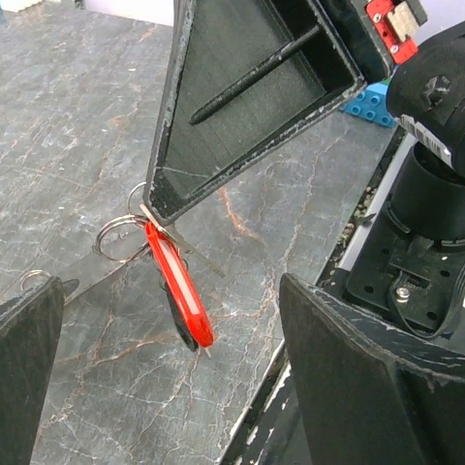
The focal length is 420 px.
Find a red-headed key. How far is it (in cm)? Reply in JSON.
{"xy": [165, 251], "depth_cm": 15.1}
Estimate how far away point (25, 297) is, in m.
0.120
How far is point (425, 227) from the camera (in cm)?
29.3
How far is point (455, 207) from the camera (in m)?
0.274
